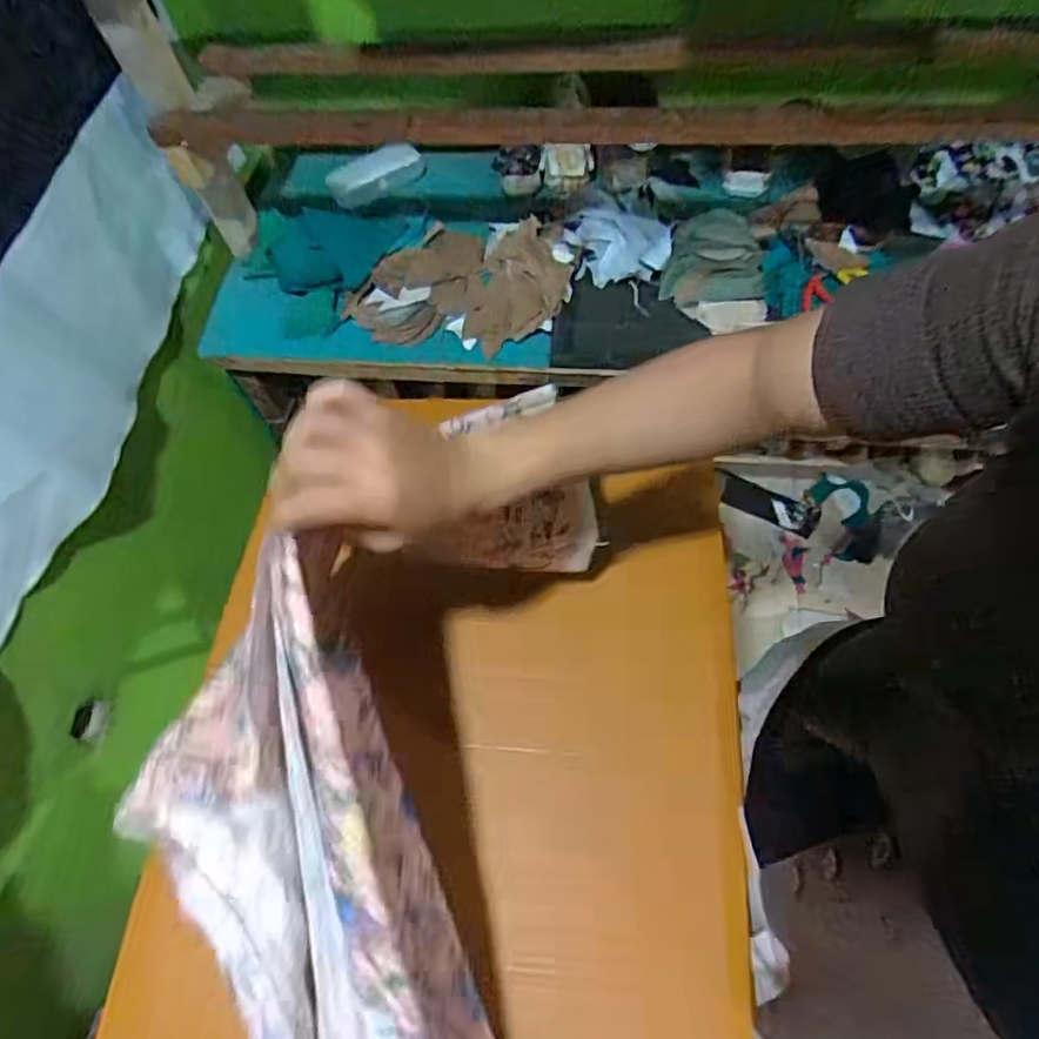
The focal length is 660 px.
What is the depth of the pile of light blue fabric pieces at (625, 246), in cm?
92.3
